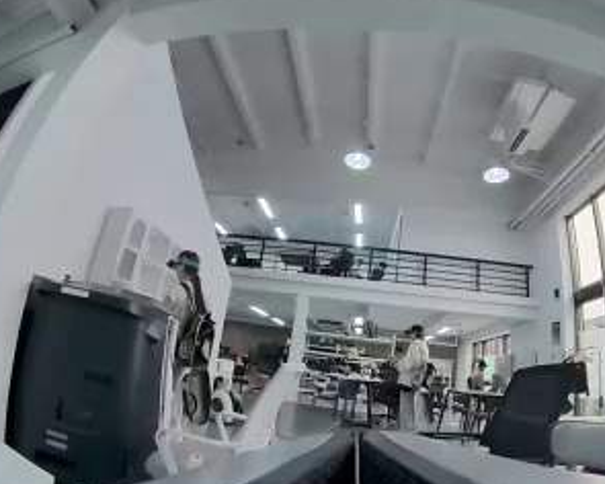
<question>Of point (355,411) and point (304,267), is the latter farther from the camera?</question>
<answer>Yep</answer>
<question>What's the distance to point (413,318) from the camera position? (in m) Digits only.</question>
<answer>5.98</answer>
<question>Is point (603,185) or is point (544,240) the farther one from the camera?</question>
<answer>point (544,240)</answer>
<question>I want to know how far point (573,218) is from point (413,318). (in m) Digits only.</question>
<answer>3.80</answer>
